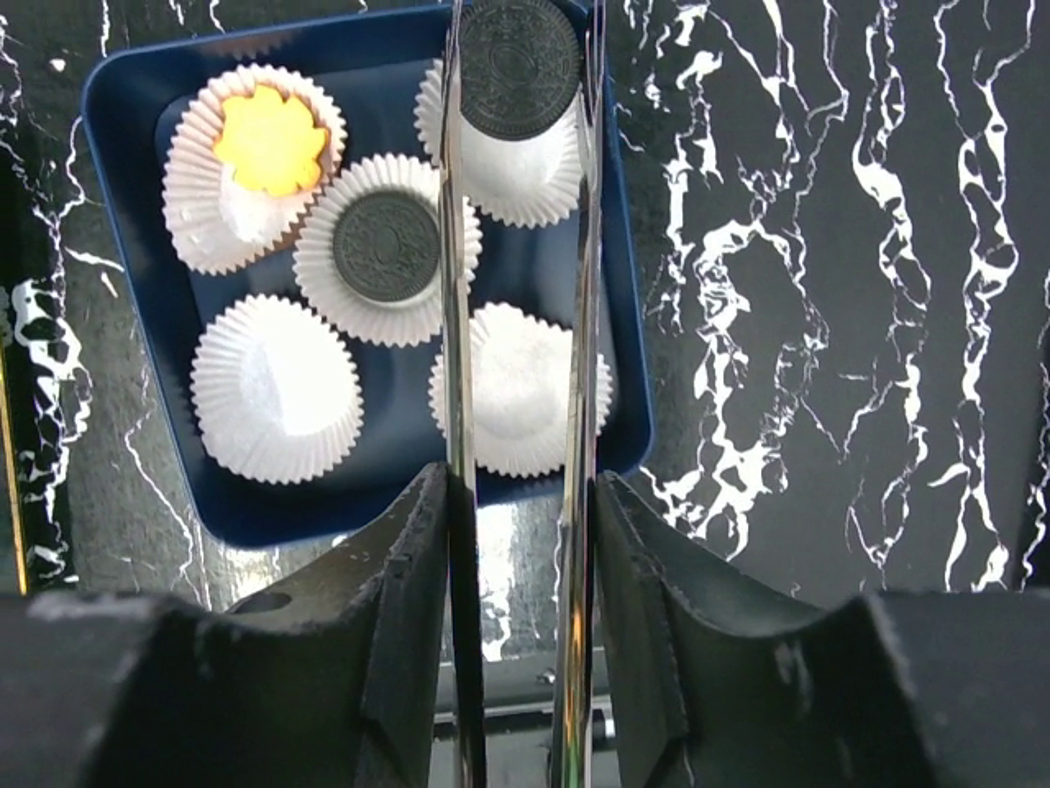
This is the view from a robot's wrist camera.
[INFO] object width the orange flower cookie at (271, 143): 40 millimeters
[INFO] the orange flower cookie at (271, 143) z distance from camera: 256 millimeters
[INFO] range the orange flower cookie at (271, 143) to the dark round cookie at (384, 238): 57 millimeters
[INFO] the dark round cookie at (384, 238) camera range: 275 millimeters
